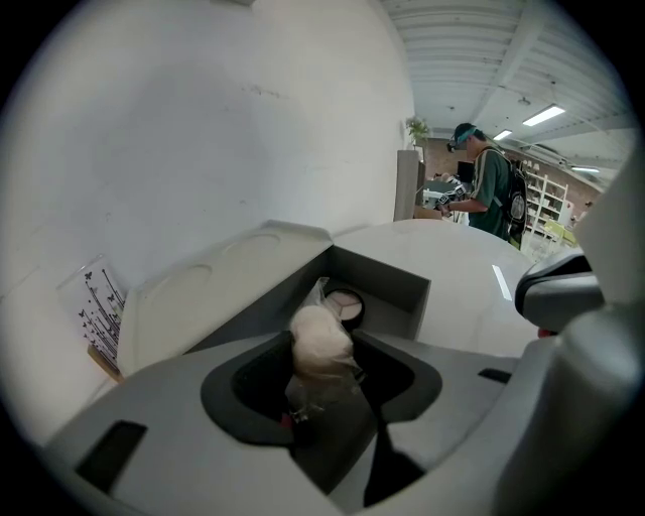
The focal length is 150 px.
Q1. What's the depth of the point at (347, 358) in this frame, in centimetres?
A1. That's 8.1 cm.

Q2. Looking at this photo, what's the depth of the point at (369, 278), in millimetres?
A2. Approximately 182 mm.

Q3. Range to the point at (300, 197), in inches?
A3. It's roughly 12.2 in from the lens.

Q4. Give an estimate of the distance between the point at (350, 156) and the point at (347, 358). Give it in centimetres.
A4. The distance is about 50.2 cm.

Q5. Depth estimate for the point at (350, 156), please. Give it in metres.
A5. Its depth is about 0.411 m.

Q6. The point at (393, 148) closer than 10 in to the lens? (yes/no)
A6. No

